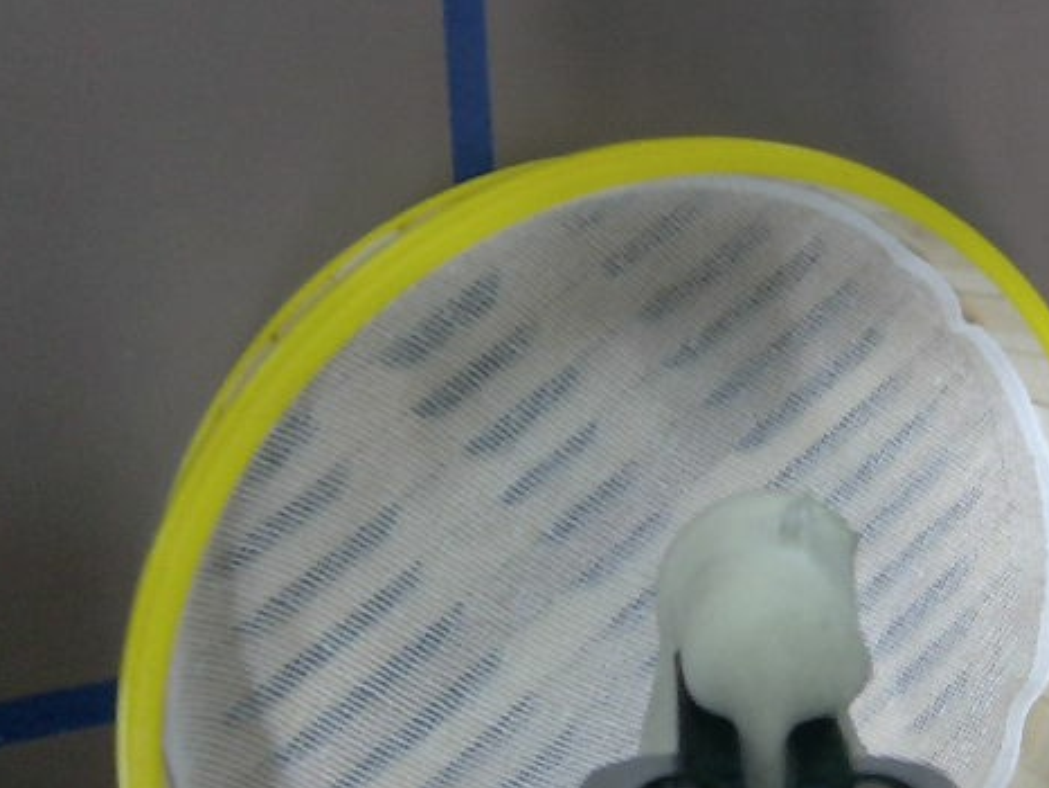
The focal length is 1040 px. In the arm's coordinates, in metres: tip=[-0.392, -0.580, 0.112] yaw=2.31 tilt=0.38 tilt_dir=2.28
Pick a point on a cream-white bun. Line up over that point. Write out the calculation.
Cream-white bun: pixel (759, 613)
Where the gripper would land: (568, 538)
Offset right in the image ≈ -0.002 m
Offset up in the image ≈ 0.020 m (measured in the arm's xy plane; from this camera angle, the point appears below the landing spot)
Image right, in the arm's axes = (cos(yaw), sin(yaw)) = (cos(2.31), sin(2.31)) = (-0.674, 0.739)
Image up, in the arm's axes = (-sin(yaw), cos(yaw)) = (-0.739, -0.674)
Move = offset right × image right + offset up × image up = -0.002 × (-0.674, 0.739) + 0.020 × (-0.739, -0.674) = (-0.013, -0.015) m
Goal = tip + move = (-0.392, -0.580) + (-0.013, -0.015) = (-0.405, -0.595) m
Distance to move = √((-0.013)² + (-0.015)²) = 0.01985 m
Lined up to begin with (within 0.02 m)? 0.01985 < 0.02, so yes
